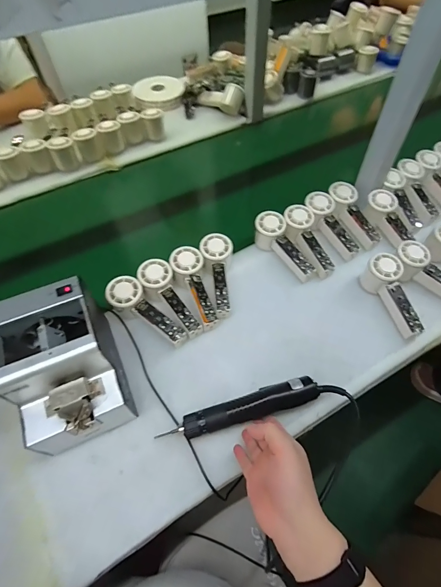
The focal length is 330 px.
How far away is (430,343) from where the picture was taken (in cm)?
53.4

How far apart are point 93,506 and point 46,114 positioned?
0.919 meters

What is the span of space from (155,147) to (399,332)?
0.729m

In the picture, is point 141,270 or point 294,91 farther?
point 294,91

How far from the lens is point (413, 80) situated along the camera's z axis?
1.686 ft

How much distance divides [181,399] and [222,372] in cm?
7.6

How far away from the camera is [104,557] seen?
0.389 metres

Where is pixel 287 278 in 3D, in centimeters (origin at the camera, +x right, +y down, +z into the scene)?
(12.6, -2.7, 60.4)

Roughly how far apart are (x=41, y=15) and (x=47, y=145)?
0.576 metres

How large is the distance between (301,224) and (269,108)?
0.541 m

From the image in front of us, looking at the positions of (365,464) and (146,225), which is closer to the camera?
(146,225)

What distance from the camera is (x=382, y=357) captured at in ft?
1.720

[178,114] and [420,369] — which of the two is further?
[420,369]

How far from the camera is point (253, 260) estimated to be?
2.039 ft

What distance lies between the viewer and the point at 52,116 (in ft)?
2.871

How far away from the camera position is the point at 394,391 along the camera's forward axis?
3.449 feet

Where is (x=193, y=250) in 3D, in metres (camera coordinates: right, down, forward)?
(-0.046, -0.075, 0.580)

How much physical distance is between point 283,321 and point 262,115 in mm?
693

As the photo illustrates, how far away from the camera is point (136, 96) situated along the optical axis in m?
0.967

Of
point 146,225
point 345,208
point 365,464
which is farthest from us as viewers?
point 365,464

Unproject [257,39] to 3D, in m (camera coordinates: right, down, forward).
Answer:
(0.092, -0.615, 0.807)

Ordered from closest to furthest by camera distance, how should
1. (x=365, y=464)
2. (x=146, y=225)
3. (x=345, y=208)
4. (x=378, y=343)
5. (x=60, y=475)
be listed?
(x=60, y=475), (x=378, y=343), (x=345, y=208), (x=146, y=225), (x=365, y=464)

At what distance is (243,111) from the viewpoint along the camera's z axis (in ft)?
3.128
